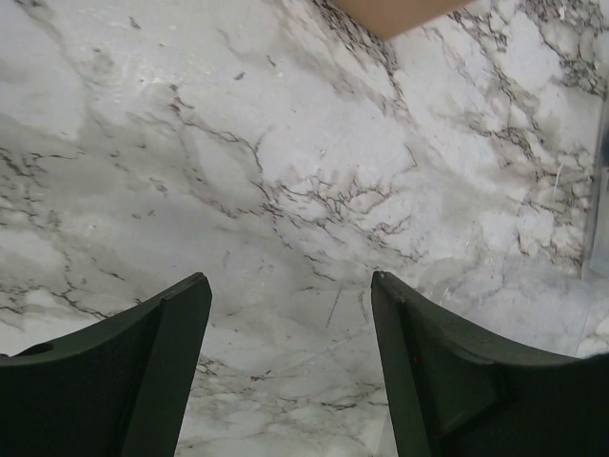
Which is the closer of the two, pixel (102, 378) or pixel (385, 358)?
a. pixel (102, 378)
b. pixel (385, 358)
a
Can you see whether pixel (116, 192) or pixel (412, 290) is farther from the camera?
a. pixel (116, 192)
b. pixel (412, 290)
a
What distance separates pixel (114, 168) from the camera?
a. 50 mm
b. 26 mm
c. 99 mm
d. 193 mm
d
What's the range from the camera to pixel (183, 54)?
a. 192 mm
b. 32 mm
c. 105 mm
d. 58 mm
a
How far does pixel (385, 358) sit from pixel (159, 112)?
a. 163 mm
b. 355 mm
c. 75 mm
d. 771 mm
a
Find the distance between pixel (159, 112) and the camera.
a. 404 mm
b. 194 mm
b
